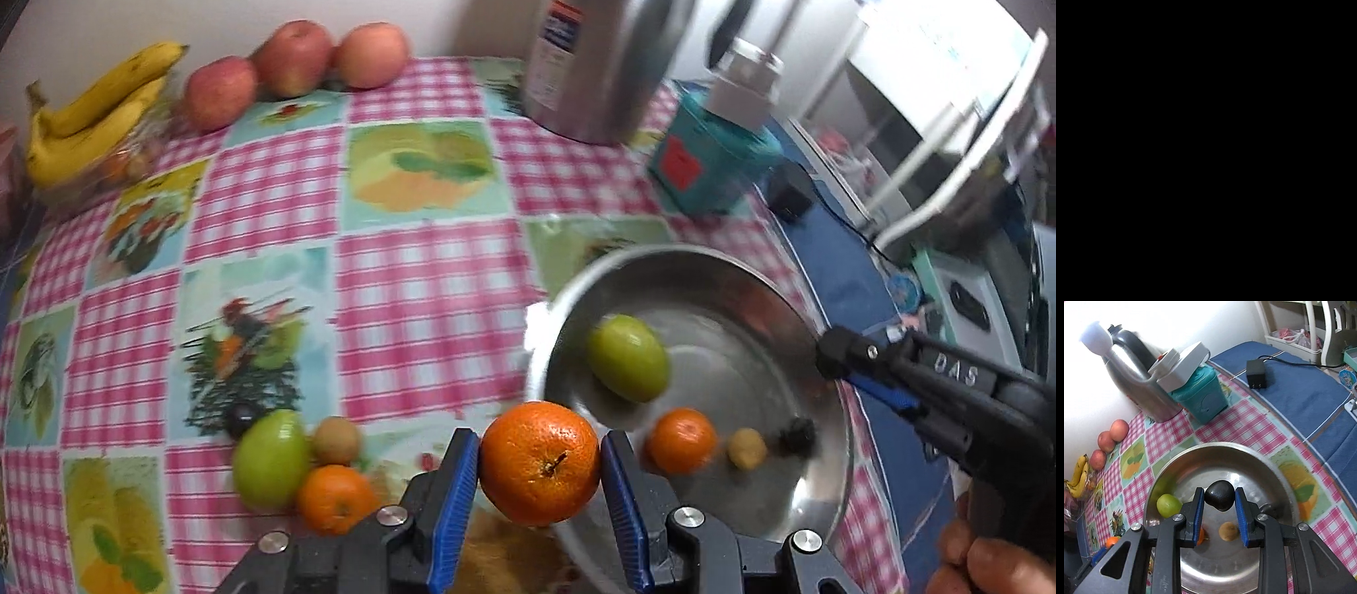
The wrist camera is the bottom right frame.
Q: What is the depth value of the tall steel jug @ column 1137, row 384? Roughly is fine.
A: Judging by eye, the tall steel jug @ column 1137, row 384 is 24 cm from the camera.
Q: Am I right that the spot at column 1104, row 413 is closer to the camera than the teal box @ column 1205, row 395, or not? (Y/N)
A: N
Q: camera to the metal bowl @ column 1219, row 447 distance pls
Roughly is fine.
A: The range from the camera to the metal bowl @ column 1219, row 447 is 20 cm.
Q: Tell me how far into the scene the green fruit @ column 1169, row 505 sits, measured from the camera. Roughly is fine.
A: Relative to the camera, the green fruit @ column 1169, row 505 sits at a depth of 19 cm.
